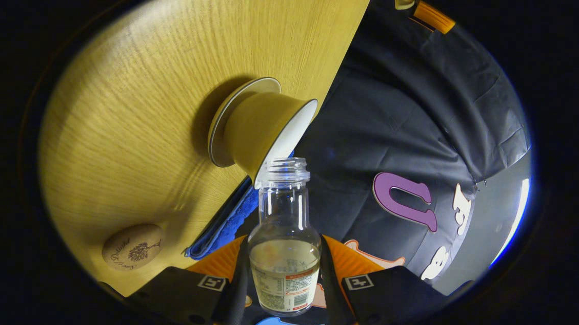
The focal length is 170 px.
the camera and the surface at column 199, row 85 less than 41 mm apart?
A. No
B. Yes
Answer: A.
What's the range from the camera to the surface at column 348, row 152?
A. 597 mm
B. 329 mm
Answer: A.
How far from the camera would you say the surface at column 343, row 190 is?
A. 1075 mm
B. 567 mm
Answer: B.
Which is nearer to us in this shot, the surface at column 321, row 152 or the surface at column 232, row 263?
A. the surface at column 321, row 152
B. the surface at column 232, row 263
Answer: B.
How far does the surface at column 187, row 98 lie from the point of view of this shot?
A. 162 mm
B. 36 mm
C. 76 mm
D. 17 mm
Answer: C.
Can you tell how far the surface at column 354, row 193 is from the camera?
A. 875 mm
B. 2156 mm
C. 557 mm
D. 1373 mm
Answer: C.
